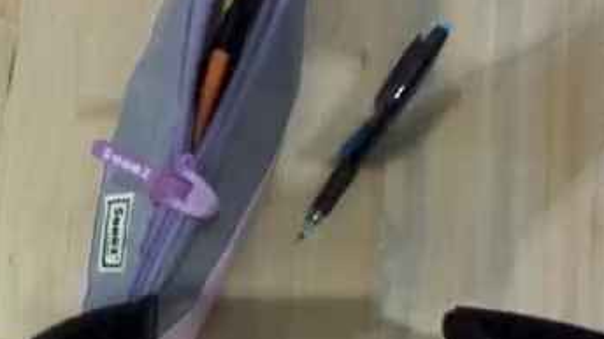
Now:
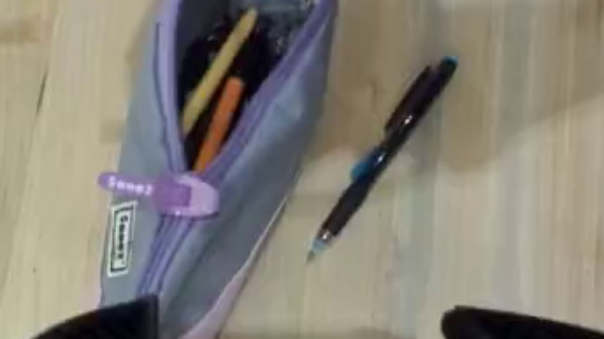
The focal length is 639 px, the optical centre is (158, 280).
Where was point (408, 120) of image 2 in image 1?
[399, 92]
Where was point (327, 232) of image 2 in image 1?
[317, 212]
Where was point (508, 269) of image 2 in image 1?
[502, 244]
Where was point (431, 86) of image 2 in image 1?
[421, 57]
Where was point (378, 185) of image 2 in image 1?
[368, 161]
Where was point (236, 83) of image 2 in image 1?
[220, 55]
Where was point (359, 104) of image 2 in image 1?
[346, 75]
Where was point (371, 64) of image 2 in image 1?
[358, 32]
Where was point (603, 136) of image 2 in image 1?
[597, 104]
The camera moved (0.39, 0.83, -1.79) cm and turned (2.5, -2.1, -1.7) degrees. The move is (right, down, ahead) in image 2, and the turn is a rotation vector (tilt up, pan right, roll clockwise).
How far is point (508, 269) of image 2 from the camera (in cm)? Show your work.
Match in image 1: (502, 244)
Lens distortion: small
Corrected for the turn = (502, 244) rotated by (-2.5, 2.1, 1.7) degrees = (533, 282)
Shift in x = 533 - 508 = 25 px
Pixels from centre = 533 - 158 = 375 px
Depth = (focal length × move right - pixels from centre × move ahead) / shift = (639 × 0.39 - 375 × (-1.79)) / 25 = (249.21 - (-671.25)) / 25 = 920.46 / 25 = 36.8 cm
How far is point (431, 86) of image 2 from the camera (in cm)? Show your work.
Match in image 1: (421, 57)
Lens distortion: small
Corrected for the turn = (421, 57) rotated by (-2.5, 2.1, 1.7) degrees = (451, 93)
Shift in x = 451 - 431 = 20 px
Pixels from centre = 451 - 158 = 293 px
Depth = (focal length × move right - pixels from centre × move ahead) / shift = (639 × 0.39 - 293 × (-1.79)) / 20 = (249.21 - (-524.47)) / 20 = 773.68 / 20 = 38.7 cm
